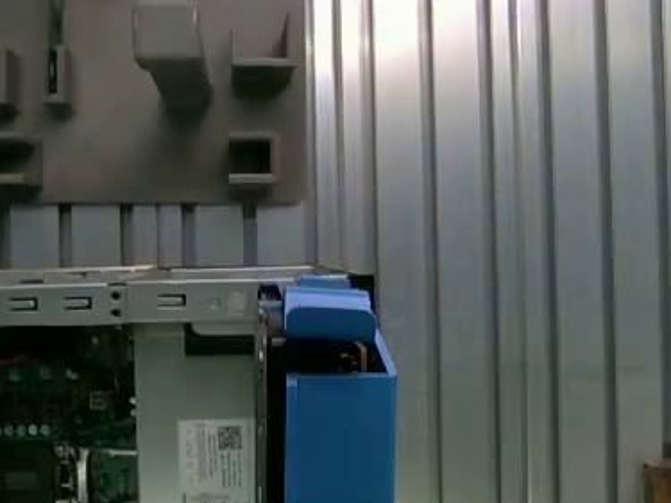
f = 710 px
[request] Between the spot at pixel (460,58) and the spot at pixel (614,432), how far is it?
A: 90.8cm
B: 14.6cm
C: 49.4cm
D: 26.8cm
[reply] D
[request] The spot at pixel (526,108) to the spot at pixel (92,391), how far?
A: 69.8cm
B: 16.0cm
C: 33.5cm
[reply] C
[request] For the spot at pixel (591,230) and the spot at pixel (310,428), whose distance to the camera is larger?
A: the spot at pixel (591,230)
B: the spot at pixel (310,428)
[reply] A
